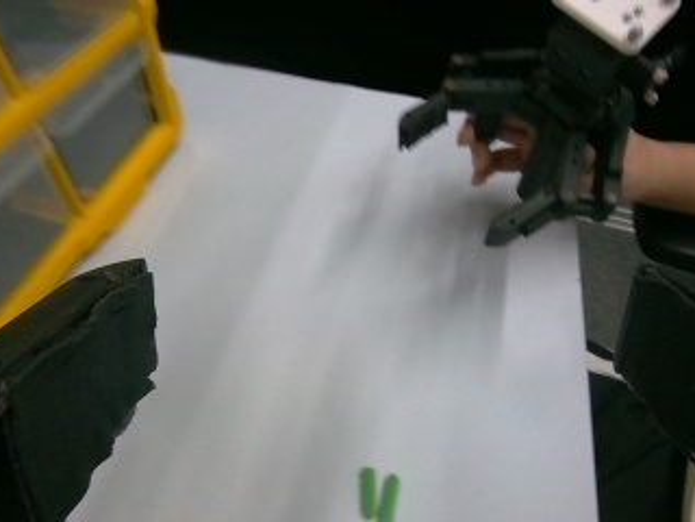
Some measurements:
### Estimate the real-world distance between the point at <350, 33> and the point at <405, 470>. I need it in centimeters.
98.5 cm

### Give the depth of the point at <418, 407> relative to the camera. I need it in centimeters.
28.8 cm

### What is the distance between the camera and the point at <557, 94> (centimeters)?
27.9 cm

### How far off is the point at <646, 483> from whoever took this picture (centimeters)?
30.2 cm

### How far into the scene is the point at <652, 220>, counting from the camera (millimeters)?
383 mm

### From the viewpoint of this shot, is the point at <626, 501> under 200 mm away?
Nope

